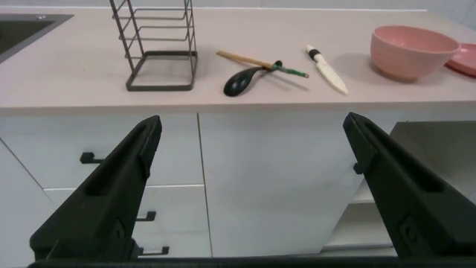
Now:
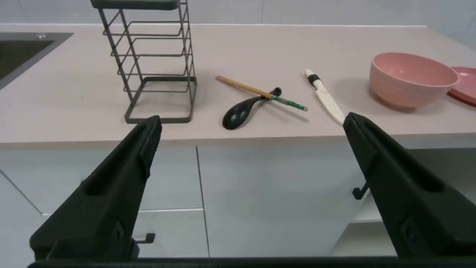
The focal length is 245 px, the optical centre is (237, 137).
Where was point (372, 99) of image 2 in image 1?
[373, 72]
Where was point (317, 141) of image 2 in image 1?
[318, 107]
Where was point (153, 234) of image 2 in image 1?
[154, 213]
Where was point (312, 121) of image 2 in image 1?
[313, 90]
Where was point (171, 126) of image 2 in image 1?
[173, 94]
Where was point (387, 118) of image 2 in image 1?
[388, 89]
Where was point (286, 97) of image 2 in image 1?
[287, 67]
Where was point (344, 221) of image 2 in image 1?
[344, 201]
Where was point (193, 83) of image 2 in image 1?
[194, 57]
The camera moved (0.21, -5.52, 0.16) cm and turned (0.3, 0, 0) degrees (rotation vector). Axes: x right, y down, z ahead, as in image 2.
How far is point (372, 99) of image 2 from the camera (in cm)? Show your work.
In image 1: (373, 72)
Lens distortion: small
Without the rotation = (373, 72) rotated by (-0.3, 0, 0) degrees = (373, 73)
Shift in y = 73 - 99 = -26 px
Pixels from centre = 73 - 137 = -64 px
Depth = (focal length * move down - pixels from centre * move ahead) / shift = (245 * (-5.52) - (-64) * 0.16) / (-26) = (-1352.4 - (-10.24)) / (-26) = -1342.16 / (-26) = 51.6 cm
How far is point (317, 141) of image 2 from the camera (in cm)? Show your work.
In image 1: (318, 107)
Lens distortion: small
Without the rotation = (318, 107) rotated by (-0.3, 0, 0) degrees = (318, 108)
Shift in y = 108 - 141 = -33 px
Pixels from centre = 108 - 137 = -29 px
Depth = (focal length * move down - pixels from centre * move ahead) / shift = (245 * (-5.52) - (-29) * 0.16) / (-33) = (-1352.4 - (-4.64)) / (-33) = -1347.76 / (-33) = 40.8 cm
